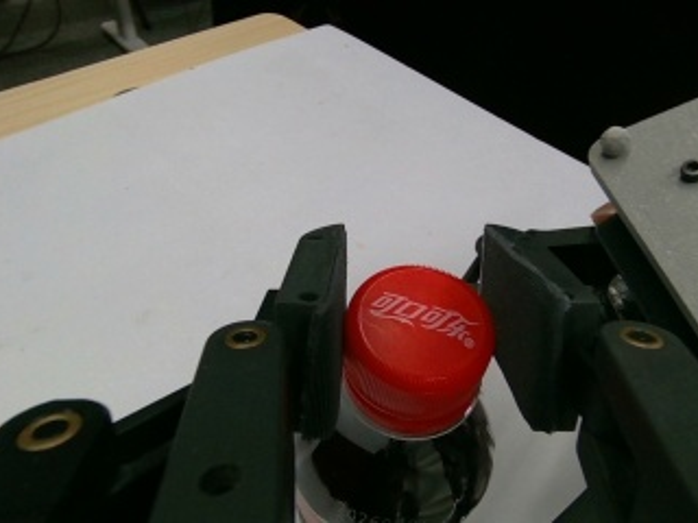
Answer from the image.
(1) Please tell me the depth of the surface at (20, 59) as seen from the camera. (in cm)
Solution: 156.9 cm.
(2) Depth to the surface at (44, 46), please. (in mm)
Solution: 1625 mm.
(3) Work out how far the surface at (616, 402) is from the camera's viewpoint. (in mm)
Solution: 64 mm.
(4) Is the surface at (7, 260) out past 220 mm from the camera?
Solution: Yes.
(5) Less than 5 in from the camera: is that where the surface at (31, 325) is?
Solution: No.
